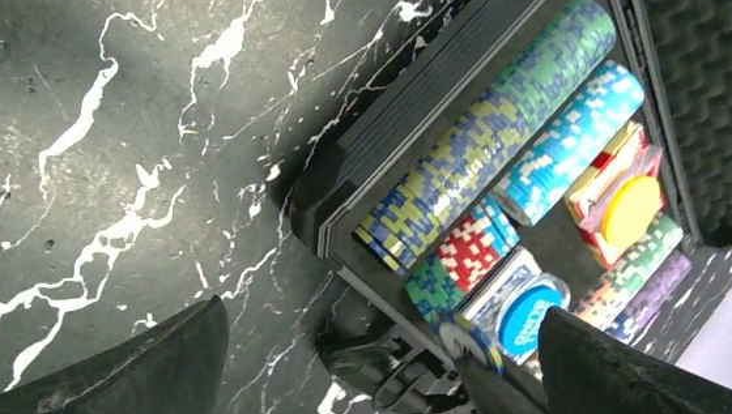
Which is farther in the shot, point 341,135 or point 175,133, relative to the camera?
point 341,135

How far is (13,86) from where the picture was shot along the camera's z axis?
22.5 cm

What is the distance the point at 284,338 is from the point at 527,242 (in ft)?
0.533

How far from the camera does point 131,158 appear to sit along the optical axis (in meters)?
0.258

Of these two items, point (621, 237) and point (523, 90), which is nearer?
point (523, 90)

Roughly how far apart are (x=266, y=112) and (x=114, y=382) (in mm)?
207

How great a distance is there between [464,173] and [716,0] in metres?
0.193

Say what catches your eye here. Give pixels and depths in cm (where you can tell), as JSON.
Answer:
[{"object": "red deck", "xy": [604, 180], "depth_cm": 34.9}, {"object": "case handle", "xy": [392, 363]}, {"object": "blue disc", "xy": [530, 315]}, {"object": "yellow disc", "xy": [632, 210], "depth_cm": 35.1}]

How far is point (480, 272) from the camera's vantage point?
0.312 metres

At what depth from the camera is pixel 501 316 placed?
1.154 feet

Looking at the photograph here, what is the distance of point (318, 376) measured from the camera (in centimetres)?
37.8

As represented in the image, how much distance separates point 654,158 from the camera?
35.6 cm

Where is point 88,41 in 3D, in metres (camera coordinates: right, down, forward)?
(-0.110, -0.066, 0.232)

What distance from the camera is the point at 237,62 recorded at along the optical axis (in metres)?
0.266

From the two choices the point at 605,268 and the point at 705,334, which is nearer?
the point at 605,268

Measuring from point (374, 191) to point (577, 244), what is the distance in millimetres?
179

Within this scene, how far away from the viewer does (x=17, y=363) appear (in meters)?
0.269

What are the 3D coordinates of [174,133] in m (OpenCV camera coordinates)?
(-0.087, -0.033, 0.264)
